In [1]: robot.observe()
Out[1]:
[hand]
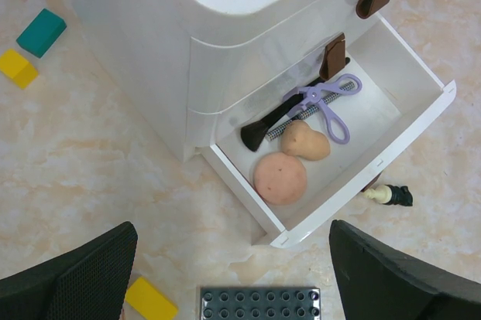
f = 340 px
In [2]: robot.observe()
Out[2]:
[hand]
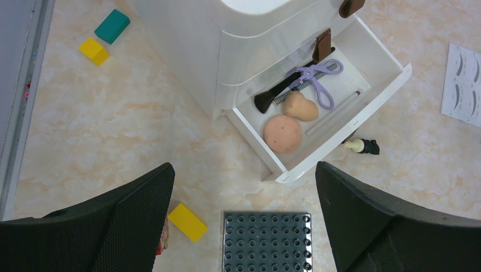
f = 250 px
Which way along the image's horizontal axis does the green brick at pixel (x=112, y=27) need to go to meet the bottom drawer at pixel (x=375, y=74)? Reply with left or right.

right

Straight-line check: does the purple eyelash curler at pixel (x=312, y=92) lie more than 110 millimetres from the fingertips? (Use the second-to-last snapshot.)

yes

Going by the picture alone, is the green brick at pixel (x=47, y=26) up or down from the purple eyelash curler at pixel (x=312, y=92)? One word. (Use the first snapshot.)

up

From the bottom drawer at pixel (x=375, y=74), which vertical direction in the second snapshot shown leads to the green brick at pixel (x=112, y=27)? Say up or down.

up

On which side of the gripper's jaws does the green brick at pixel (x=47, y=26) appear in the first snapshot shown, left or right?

left

